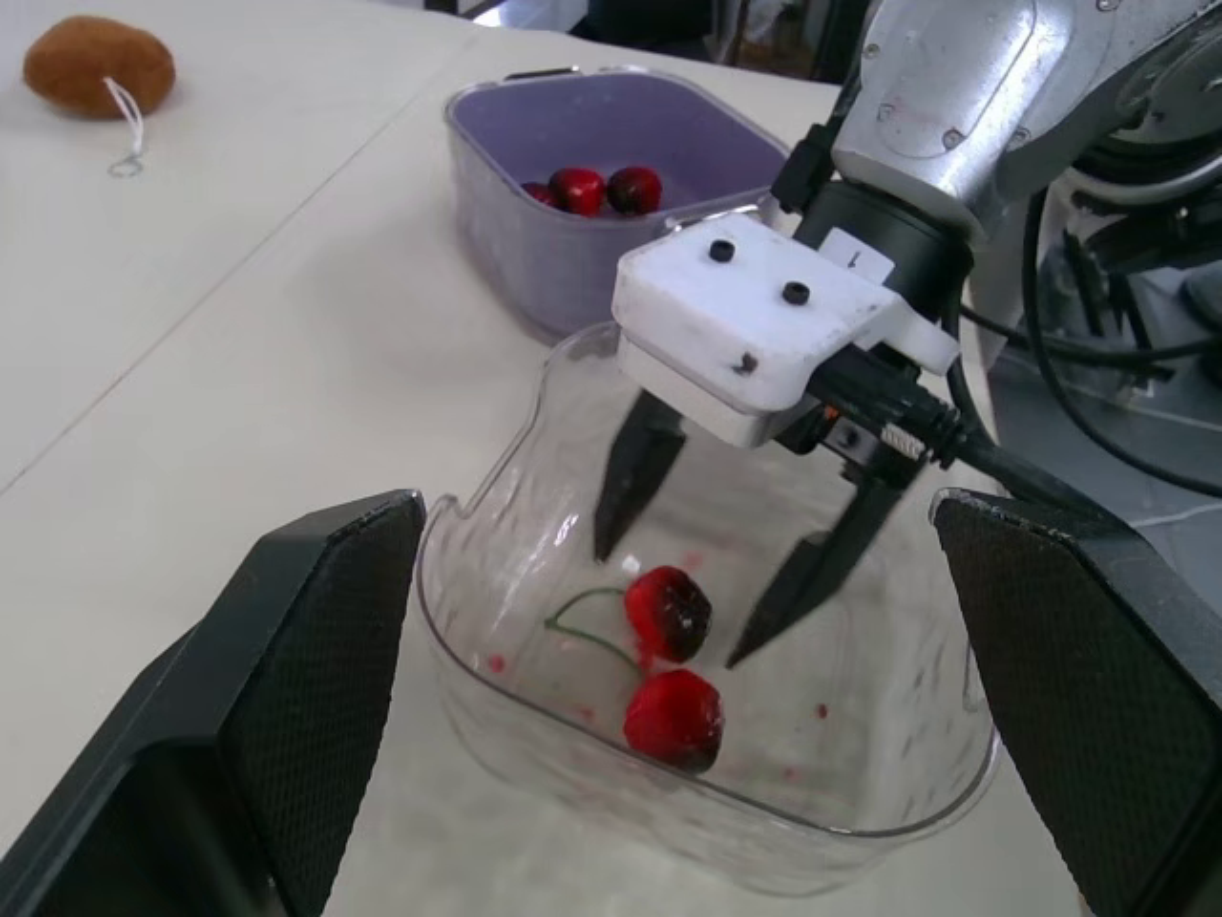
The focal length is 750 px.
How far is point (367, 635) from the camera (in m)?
0.08
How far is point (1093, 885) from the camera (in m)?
0.07
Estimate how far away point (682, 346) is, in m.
0.15
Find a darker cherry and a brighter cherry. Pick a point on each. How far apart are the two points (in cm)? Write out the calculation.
Darker cherry: at (671, 612), depth: about 24.2 cm
Brighter cherry: at (674, 715), depth: about 21.5 cm
Gap in the image plane: about 2.4 cm
Depth gap = 24.2 - 21.5 = 2.7 cm
Total distance = sqrt(gap in the image plane^2 + depth gap^2) = sqrt(2.4^2 + 2.7^2) = 3.6 cm
